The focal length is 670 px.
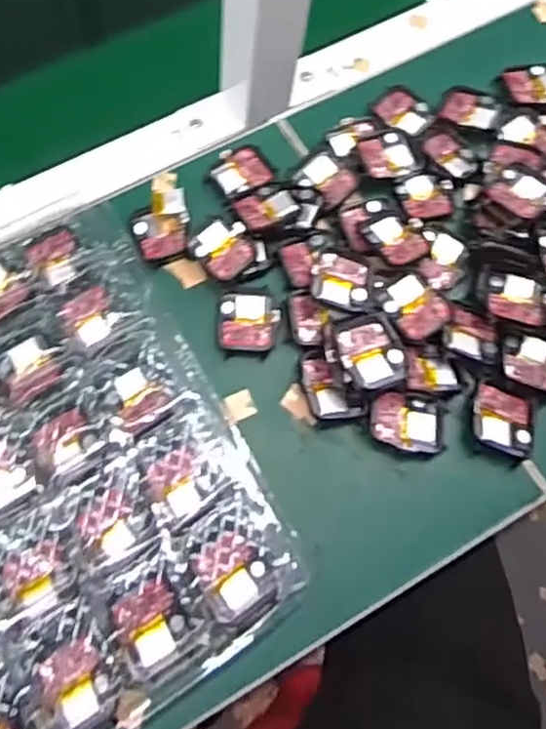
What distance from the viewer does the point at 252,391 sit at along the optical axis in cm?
43.8

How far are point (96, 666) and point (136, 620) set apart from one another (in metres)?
0.03

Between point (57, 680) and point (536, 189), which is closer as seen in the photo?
point (57, 680)

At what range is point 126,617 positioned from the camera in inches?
15.14

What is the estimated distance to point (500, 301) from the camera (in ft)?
1.48

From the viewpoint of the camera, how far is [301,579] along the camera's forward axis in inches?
16.08

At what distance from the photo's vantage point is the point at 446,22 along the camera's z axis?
1.706 ft

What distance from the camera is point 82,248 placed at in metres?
0.43

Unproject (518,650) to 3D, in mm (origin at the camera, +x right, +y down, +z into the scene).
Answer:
(190, 216, 648)

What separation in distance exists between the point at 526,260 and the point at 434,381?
0.344 feet

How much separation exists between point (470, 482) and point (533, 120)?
0.26 m

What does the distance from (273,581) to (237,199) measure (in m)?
0.23

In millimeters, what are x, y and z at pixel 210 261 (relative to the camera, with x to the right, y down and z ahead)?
(-42, -70, 437)

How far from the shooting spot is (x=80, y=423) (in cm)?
40.5

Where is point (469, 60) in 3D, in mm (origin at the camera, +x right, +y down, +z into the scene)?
(157, -243, 516)

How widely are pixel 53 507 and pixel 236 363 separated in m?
0.14

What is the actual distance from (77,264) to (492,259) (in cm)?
27.4

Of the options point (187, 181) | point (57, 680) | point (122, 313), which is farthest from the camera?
point (187, 181)

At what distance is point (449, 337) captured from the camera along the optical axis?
44.2 centimetres

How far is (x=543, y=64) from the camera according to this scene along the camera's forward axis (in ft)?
1.66

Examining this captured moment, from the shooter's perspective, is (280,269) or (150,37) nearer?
(280,269)

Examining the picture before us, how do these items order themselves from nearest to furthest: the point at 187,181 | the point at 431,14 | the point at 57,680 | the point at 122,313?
the point at 57,680 → the point at 122,313 → the point at 187,181 → the point at 431,14

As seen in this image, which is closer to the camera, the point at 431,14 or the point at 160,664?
the point at 160,664
